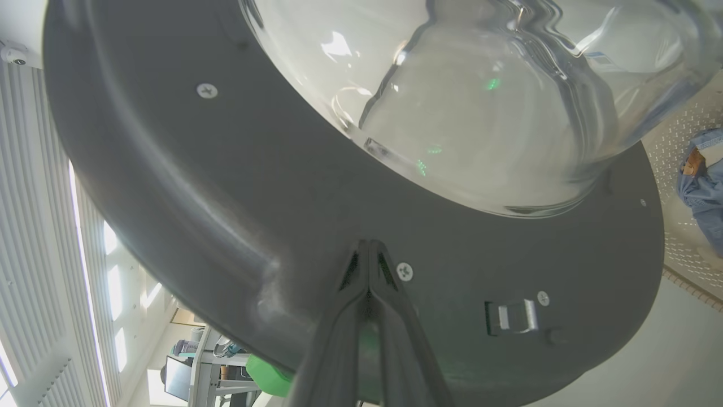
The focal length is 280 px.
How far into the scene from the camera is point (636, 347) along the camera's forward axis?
0.427 metres

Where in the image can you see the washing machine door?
(226, 187)

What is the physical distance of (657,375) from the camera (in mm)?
390

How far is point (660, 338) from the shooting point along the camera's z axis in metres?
0.399

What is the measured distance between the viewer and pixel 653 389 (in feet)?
1.274
